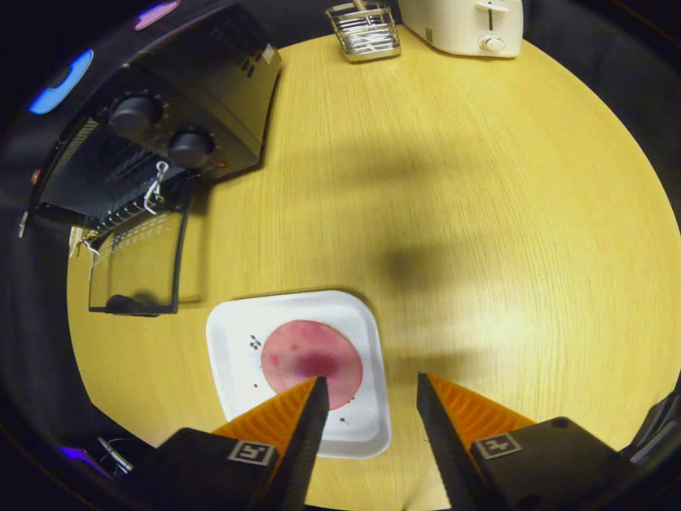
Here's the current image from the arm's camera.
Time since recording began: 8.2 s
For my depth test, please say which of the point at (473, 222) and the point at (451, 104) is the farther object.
The point at (451, 104)
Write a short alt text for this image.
A robot gripper over a wooden table with kitchen items.
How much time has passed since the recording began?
8.2 seconds
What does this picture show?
A gripper with orange-lined fingers is held above a light wooden table with a black toaster oven, a white square plate holding a round pink item, a metal wire basket and a white toaster.
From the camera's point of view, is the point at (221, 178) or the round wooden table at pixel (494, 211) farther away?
The point at (221, 178)
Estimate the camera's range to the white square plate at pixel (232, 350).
220 millimetres
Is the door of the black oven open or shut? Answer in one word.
Open
